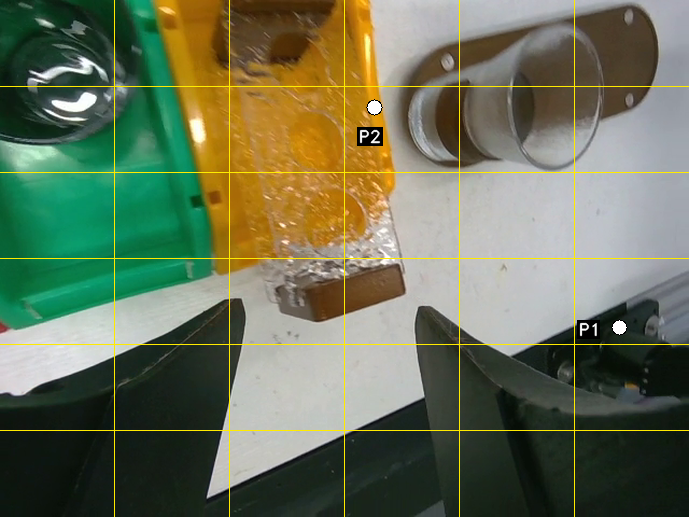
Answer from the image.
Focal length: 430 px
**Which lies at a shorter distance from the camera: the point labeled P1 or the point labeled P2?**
The point labeled P2.

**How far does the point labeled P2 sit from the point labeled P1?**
45.9 centimeters.

